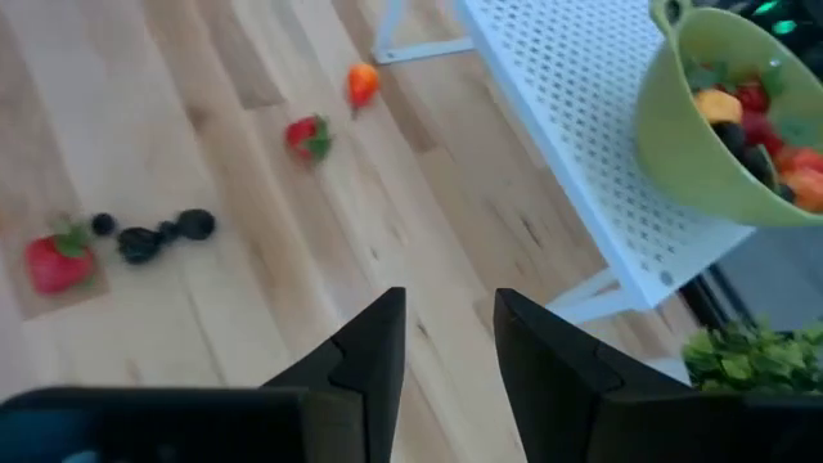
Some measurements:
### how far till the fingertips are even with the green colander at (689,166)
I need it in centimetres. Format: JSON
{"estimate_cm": 13.6}

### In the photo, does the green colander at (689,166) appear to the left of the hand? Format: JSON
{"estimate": false}

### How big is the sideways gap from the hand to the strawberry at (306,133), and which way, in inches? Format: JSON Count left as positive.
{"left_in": 3.8}

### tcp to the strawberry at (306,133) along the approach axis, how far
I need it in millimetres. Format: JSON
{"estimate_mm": 249}

